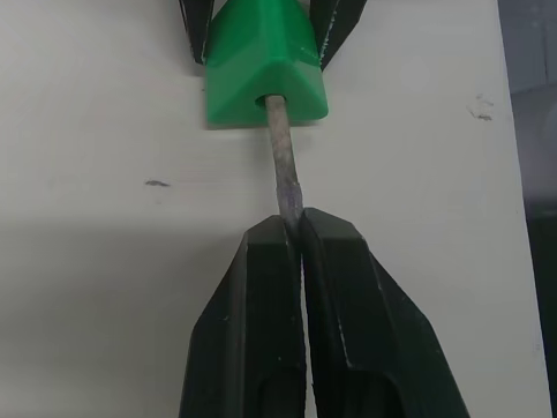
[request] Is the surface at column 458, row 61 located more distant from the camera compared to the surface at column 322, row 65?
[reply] yes
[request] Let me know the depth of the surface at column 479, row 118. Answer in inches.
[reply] 5.5
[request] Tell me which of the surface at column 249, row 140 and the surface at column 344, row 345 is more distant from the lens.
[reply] surface at column 249, row 140
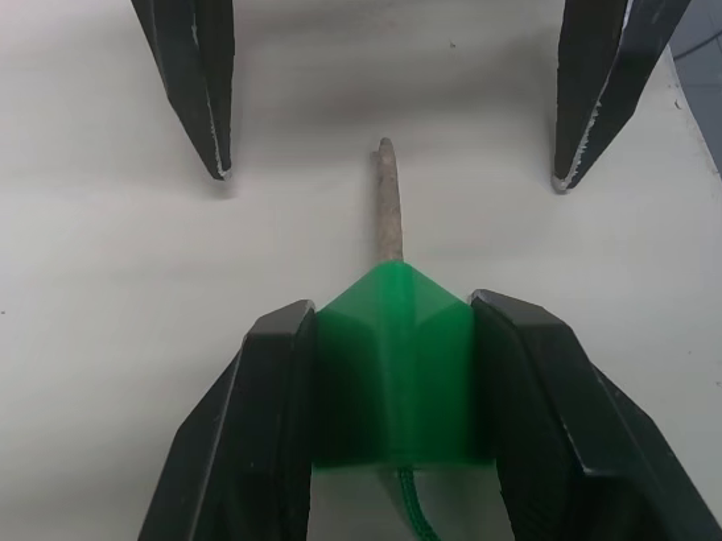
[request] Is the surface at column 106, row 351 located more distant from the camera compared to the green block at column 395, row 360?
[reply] yes
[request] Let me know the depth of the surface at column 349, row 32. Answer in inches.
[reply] 5.1
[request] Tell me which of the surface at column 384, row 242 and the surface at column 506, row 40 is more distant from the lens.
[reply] surface at column 506, row 40
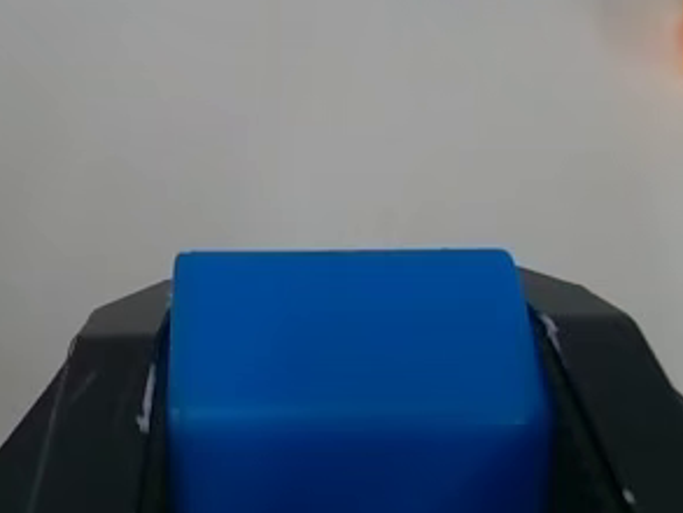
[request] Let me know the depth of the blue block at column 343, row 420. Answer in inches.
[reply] 2.7
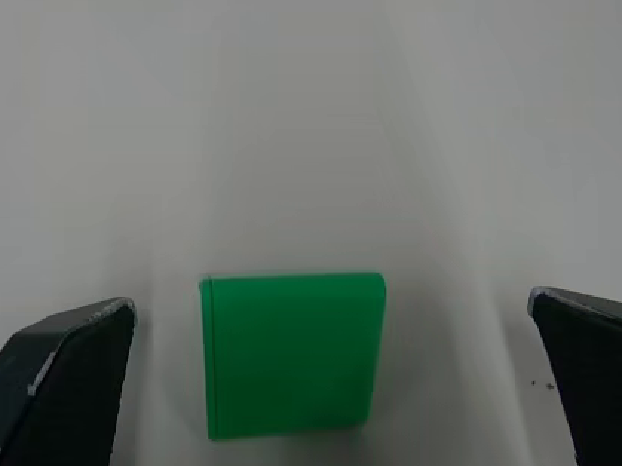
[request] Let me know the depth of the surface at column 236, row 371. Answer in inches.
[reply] 3.9
